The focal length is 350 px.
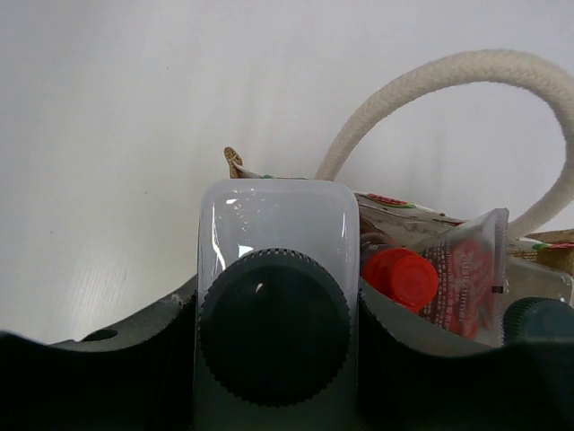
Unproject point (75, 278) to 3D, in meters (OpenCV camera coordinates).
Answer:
(-0.199, 0.057, 0.329)

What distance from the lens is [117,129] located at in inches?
14.00

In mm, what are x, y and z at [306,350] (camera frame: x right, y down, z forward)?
(4, 29, 78)

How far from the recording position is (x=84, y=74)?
365 millimetres

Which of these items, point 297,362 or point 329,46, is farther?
point 329,46

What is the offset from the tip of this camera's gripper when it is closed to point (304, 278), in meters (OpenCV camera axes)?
(0.008, -0.007, -0.069)

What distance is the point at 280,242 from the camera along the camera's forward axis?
95 mm

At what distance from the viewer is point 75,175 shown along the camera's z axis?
0.346 metres

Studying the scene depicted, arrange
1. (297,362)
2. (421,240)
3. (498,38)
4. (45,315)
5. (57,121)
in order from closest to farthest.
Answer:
(297,362), (421,240), (45,315), (57,121), (498,38)

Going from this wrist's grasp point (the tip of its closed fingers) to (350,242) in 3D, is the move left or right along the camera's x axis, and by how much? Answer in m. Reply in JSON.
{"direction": "right", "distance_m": 0.021}

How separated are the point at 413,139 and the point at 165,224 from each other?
26.7cm

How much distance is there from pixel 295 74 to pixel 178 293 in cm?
32.4

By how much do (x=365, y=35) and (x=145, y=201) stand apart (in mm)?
295

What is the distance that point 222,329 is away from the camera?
0.260ft

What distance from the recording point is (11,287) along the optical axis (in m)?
0.325

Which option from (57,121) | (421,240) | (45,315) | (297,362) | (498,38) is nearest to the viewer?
(297,362)

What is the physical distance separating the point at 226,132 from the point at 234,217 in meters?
0.282

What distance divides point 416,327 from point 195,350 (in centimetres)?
5.7

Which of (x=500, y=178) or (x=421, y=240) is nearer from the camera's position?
(x=421, y=240)

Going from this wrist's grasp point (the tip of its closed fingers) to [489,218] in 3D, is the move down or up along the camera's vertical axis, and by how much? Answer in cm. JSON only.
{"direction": "up", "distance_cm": 2.0}

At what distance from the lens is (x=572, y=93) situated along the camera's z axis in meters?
0.104

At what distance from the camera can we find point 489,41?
39.2cm

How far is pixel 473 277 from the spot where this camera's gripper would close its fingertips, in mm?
91

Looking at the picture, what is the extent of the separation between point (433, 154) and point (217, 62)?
248mm

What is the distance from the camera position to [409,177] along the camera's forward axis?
14.17 inches

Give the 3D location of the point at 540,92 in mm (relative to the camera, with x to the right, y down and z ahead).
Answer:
(76, -38, 104)
